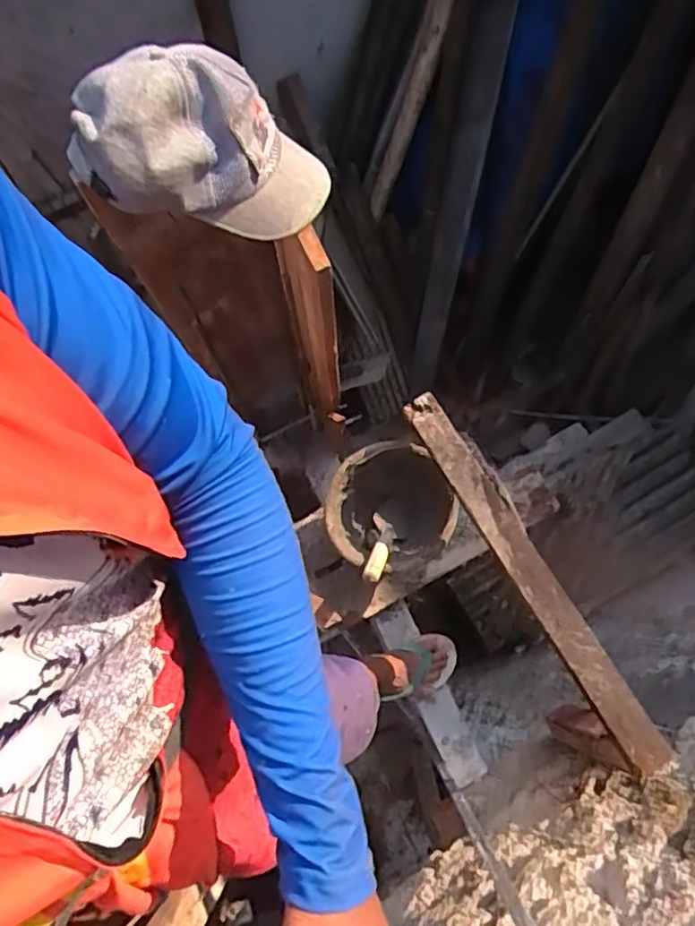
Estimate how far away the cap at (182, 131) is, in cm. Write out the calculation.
Edge pixels: (71, 120), (329, 174)
True size: about 27.0 cm
Size in pixels = sqrt((329 - 71)^2 + (174 - 120)^2) = 264 px
Focal length: about 640 px
Depth = focal length * true size / size in pixels = 640 * 27.0 / 264 = 65.5 cm
